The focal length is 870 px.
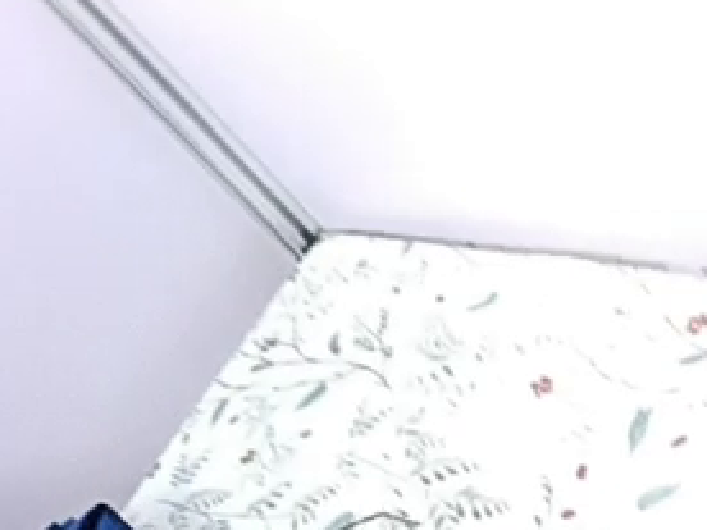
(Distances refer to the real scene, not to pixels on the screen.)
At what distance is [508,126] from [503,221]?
0.10 metres

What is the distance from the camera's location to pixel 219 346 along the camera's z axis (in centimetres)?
74.6

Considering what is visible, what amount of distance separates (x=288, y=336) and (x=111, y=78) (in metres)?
0.25

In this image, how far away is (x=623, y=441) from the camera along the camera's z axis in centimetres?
40.8

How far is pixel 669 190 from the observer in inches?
17.10

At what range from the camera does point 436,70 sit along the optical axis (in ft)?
1.57

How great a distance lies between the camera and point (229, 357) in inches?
29.54

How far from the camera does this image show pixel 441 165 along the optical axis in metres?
0.56

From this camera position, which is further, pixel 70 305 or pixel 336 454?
pixel 70 305

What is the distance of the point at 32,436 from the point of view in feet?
2.12

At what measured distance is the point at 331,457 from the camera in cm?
53.4

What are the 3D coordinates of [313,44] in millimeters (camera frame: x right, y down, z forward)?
(-24, -137, 530)

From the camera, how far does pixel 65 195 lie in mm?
654

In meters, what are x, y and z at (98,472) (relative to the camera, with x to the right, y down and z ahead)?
(-0.210, 0.167, 0.681)

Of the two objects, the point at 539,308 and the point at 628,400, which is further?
the point at 539,308

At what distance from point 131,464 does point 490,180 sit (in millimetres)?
383

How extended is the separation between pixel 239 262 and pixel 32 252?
0.609 ft

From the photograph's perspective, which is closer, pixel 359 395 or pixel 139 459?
pixel 359 395

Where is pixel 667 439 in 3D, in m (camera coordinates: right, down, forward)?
(0.150, 0.081, 0.393)

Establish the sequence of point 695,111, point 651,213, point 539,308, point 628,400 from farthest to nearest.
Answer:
point 539,308, point 651,213, point 628,400, point 695,111

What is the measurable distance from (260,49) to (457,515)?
0.33 m

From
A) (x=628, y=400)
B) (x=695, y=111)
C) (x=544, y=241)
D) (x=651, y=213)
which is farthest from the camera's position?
(x=544, y=241)

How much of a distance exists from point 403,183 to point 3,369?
1.089ft
